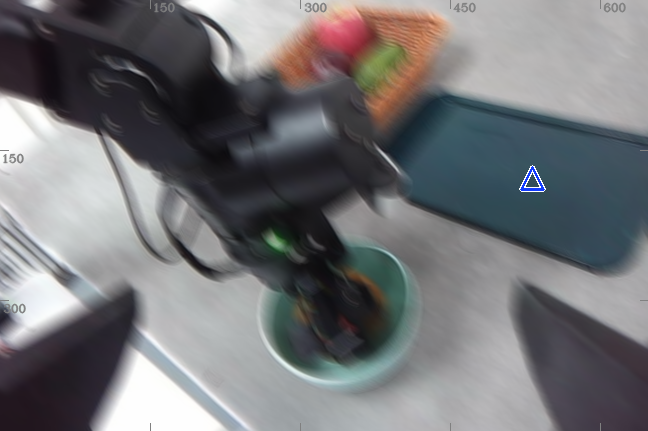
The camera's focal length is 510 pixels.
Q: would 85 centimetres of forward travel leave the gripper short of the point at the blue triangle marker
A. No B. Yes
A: A. No
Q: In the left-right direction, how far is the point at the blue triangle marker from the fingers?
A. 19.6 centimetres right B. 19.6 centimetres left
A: A. 19.6 centimetres right
